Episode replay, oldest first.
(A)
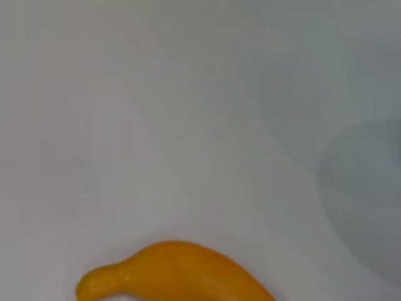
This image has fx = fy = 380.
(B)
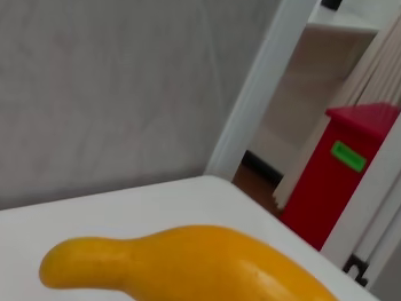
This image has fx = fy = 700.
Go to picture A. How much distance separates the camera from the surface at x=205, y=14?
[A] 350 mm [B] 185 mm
[A]
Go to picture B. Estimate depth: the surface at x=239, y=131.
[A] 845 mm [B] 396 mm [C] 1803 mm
[A]
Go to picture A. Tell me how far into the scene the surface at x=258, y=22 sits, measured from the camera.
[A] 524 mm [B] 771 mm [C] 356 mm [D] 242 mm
[C]
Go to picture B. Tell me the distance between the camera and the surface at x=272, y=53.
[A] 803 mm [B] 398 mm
[A]
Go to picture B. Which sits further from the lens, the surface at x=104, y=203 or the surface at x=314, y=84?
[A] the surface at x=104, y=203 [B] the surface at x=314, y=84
[B]
